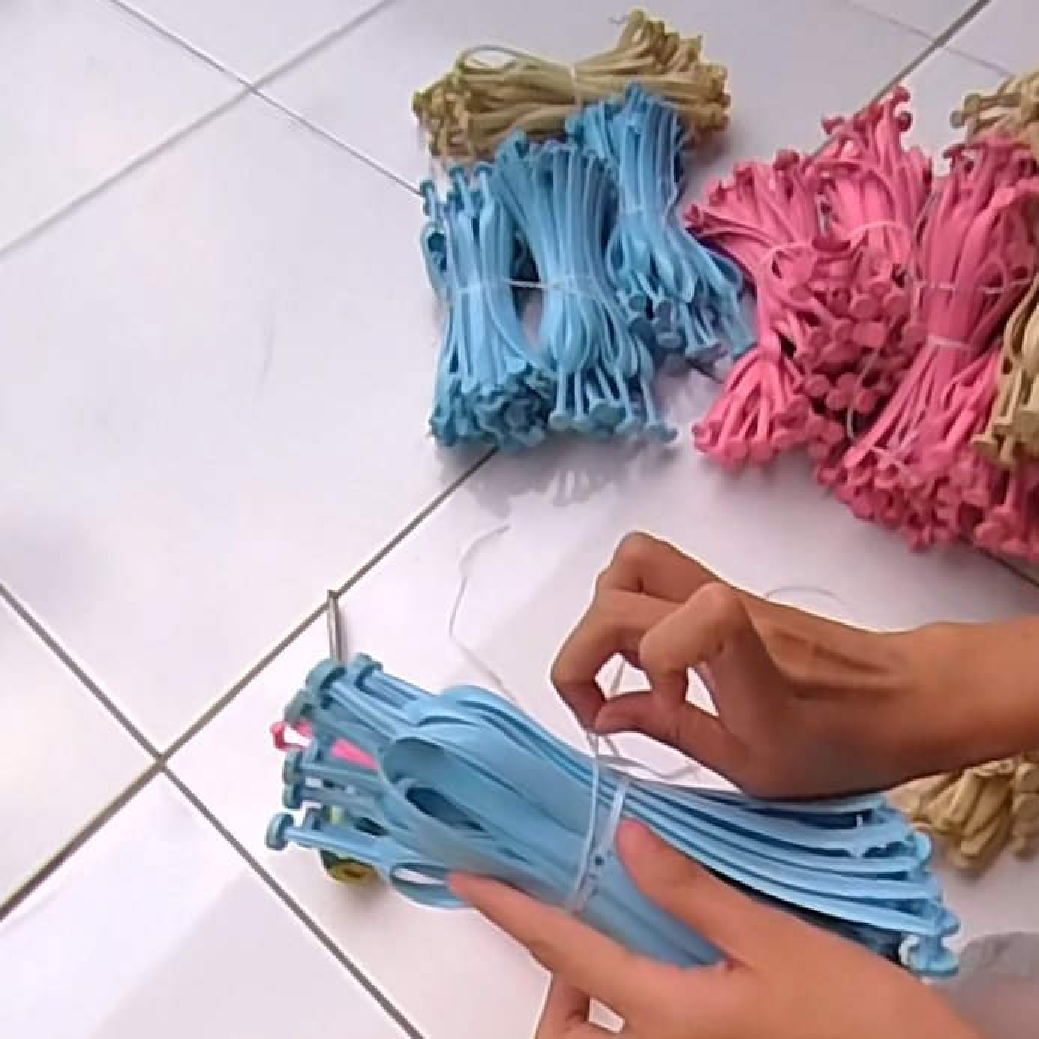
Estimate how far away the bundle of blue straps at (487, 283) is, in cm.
65.2
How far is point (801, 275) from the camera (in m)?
0.566
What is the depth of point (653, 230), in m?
0.650
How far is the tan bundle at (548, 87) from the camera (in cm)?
74.9
